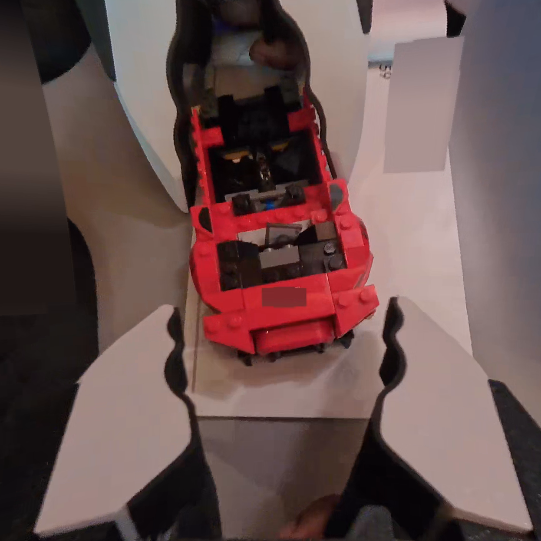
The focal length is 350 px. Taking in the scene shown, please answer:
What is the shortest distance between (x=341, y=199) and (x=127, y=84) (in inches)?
3.84

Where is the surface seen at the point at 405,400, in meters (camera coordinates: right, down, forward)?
(0.032, 0.031, 0.076)

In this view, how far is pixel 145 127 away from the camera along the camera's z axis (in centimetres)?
16.4

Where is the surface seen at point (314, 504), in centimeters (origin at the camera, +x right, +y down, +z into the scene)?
(1.8, 9.7, 12.8)

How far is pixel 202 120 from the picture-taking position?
18.9 cm

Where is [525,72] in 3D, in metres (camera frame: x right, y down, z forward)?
(0.137, -0.103, 0.201)

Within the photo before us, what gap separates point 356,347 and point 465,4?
210 mm

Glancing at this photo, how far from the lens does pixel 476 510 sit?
0.171ft

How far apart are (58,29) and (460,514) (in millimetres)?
284

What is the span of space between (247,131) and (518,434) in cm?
16.7

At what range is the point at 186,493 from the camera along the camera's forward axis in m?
0.067

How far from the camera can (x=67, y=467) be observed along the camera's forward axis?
0.064 m

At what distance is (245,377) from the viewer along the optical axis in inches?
5.97

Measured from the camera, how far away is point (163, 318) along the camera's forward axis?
0.370 feet

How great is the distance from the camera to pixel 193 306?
0.549 ft

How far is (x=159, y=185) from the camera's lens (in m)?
0.196
